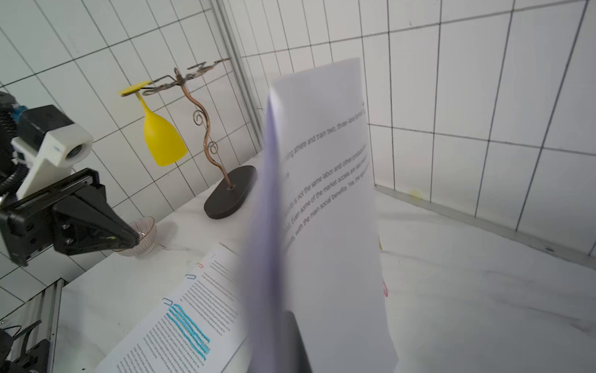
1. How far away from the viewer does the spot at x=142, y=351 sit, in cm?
I'd estimate 41.1cm.
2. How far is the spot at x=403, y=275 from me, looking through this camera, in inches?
16.3in, roughly.
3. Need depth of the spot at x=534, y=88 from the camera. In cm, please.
I'd estimate 33.3cm.
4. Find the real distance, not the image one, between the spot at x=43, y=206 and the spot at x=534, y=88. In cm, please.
Somewhere around 57.0cm.
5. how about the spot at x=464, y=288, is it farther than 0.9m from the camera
Nope.
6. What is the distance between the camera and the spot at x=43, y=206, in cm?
About 22.0cm from the camera.
